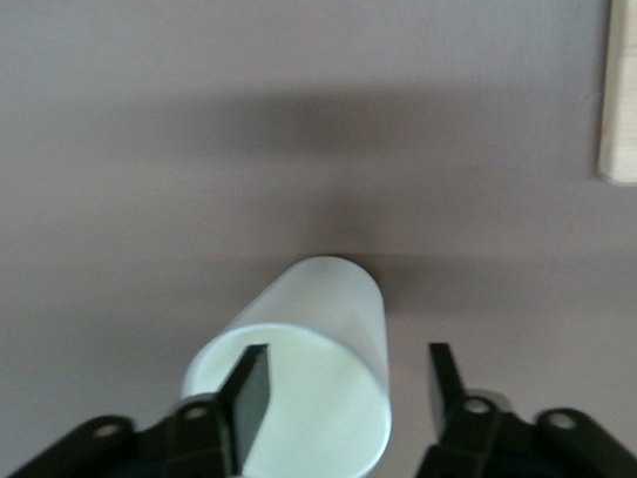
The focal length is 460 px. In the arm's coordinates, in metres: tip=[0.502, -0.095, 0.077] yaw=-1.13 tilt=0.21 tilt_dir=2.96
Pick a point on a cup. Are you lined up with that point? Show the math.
Cup: at (319, 318)
Going straight down, the gripper lands at: (353, 344)
Error right in the picture ≈ -0.012 m
Error up in the picture ≈ 0.011 m
Picture right, in the arm's axes = (cos(yaw), sin(yaw)) = (cos(-1.13), sin(-1.13)) = (0.427, -0.904)
Picture up, in the arm's axes = (-sin(yaw), cos(yaw)) = (0.904, 0.427)
Move = error right · picture right + error up · picture up = -0.012 · (0.427, -0.904) + 0.011 · (0.904, 0.427) = (0.005, 0.016) m
Target = tip + move = (0.502, -0.095) + (0.005, 0.016) = (0.507, -0.079) m
Distance to move = √(0.005² + 0.016²) = 0.017 m
Lined up (within 0.02 m)? 0.017 < 0.02, so yes
